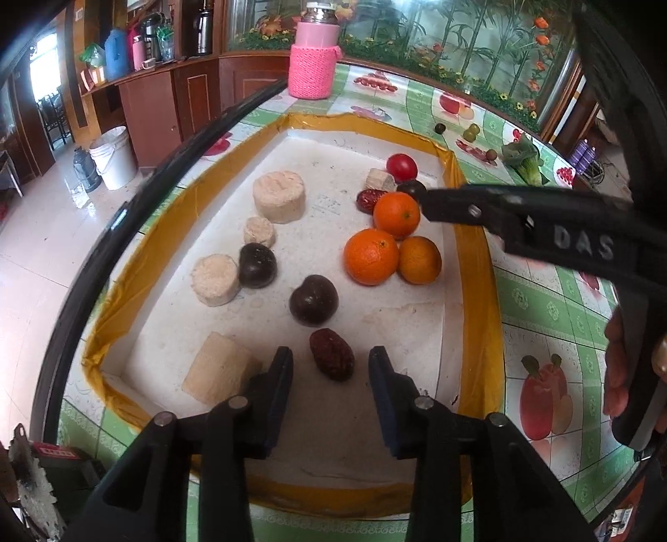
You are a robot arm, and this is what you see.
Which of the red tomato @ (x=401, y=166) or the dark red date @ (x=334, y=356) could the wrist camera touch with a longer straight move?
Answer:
the red tomato
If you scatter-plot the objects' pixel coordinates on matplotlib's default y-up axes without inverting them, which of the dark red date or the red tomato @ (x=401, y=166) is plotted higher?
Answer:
the dark red date
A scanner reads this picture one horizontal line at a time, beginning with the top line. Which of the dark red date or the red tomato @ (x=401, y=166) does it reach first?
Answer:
the red tomato
